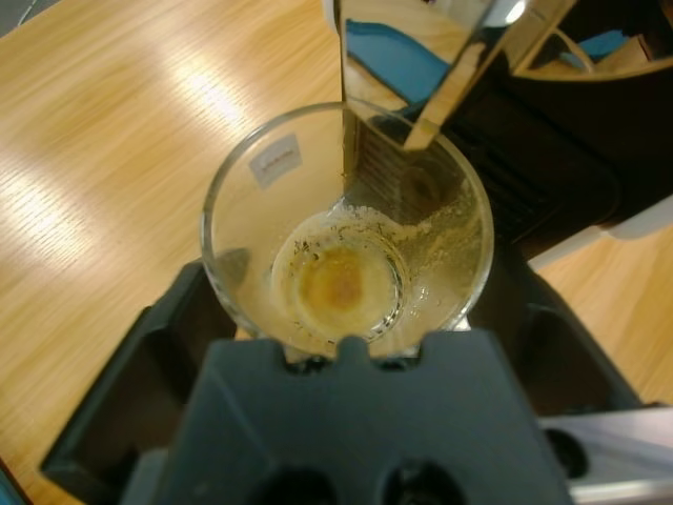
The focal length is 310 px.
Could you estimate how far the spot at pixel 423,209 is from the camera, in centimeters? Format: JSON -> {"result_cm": 11}
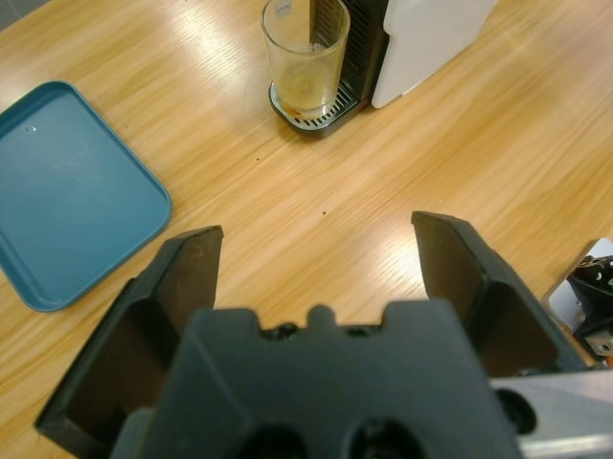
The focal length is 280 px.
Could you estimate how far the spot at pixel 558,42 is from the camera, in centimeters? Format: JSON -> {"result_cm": 37}
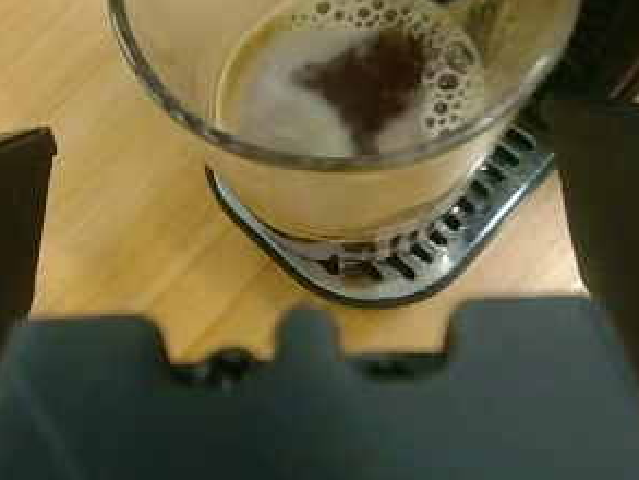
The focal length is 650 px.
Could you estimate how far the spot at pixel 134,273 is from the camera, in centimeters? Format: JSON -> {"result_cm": 20}
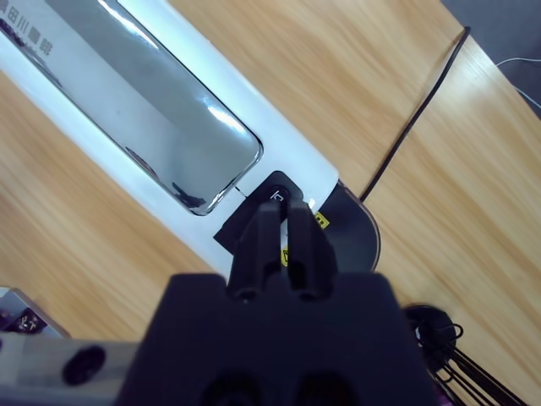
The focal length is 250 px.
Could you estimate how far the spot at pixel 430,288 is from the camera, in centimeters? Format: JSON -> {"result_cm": 36}
